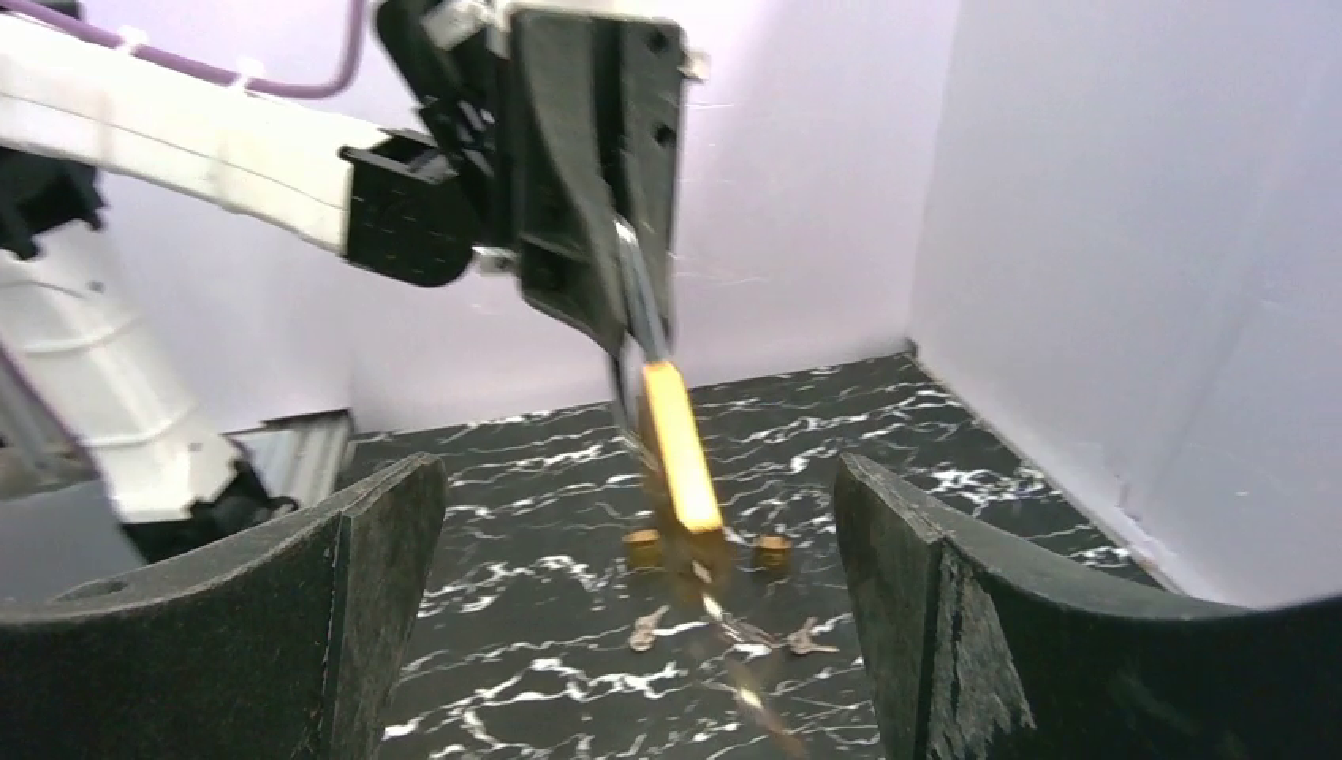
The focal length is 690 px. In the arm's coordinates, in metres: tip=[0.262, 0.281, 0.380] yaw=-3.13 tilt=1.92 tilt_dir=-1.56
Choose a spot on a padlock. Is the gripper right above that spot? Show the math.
Padlock: at (678, 444)
Spot straight below the gripper: below the picture
Offset right in the picture ≈ 0.009 m
Offset up in the picture ≈ 0.014 m
Picture right, in the arm's axes = (cos(yaw), sin(yaw)) = (cos(-3.13), sin(-3.13)) = (-1.000, -0.012)
Picture up, in the arm's axes = (-sin(yaw), cos(yaw)) = (0.012, -1.000)
Move = offset right × picture right + offset up × picture up = 0.009 × (-1.000, -0.012) + 0.014 × (0.012, -1.000) = (-0.009, -0.014) m
Target = tip + move = (0.262, 0.281) + (-0.009, -0.014) = (0.253, 0.267) m
Distance to move = √((-0.009)² + (-0.014)²) = 0.017 m
Lined up (within 0.02 m)? 0.017 < 0.02, so yes
